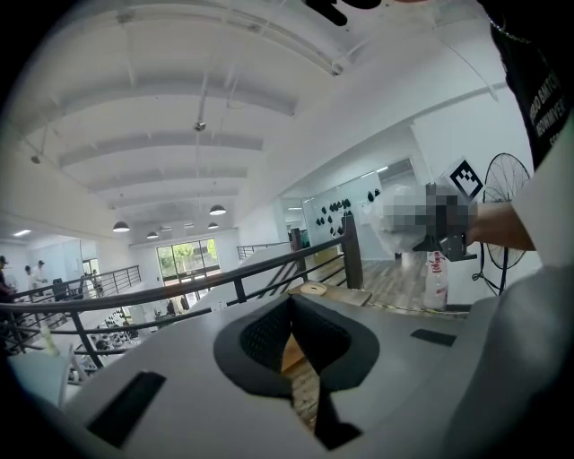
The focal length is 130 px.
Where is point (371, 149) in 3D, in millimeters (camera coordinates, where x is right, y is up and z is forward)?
(1291, 1230, 1735)

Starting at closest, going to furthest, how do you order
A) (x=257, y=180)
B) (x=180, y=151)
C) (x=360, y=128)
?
(x=360, y=128) → (x=180, y=151) → (x=257, y=180)

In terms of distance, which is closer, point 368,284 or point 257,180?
point 368,284

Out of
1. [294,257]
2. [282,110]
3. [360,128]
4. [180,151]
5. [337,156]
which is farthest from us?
[180,151]

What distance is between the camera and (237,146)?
120.67 inches

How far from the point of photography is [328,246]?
154.7 centimetres

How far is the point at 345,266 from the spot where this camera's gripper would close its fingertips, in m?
1.867

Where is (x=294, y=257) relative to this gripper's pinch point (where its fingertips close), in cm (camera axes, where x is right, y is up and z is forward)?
(5.1, -21.5, 111.7)

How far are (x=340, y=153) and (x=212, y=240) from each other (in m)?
6.705

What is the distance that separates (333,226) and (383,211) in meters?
4.358

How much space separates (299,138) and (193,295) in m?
8.966

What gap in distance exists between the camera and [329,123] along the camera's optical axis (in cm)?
176.3

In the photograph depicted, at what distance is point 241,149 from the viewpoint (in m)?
3.339

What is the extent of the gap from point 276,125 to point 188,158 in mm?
2538

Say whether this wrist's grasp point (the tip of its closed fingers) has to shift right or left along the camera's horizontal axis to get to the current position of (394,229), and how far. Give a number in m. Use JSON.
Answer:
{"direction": "right", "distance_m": 0.169}

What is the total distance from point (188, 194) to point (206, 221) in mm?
1710

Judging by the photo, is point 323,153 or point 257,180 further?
point 257,180

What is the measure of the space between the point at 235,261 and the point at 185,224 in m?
3.097

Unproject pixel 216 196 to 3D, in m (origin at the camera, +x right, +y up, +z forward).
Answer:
(-3.069, 1.365, 5.360)

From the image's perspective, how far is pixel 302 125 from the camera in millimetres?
2203

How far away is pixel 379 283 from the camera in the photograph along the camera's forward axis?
204.9cm

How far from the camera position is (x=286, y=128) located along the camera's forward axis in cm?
257.6

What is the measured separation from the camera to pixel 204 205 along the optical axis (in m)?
5.795

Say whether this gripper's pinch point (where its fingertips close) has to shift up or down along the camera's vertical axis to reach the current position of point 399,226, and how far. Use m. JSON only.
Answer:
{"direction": "up", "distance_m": 0.057}

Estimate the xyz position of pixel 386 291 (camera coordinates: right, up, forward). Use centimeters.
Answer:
(152.9, -99.2, 174.3)

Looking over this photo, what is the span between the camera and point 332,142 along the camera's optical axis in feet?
5.993
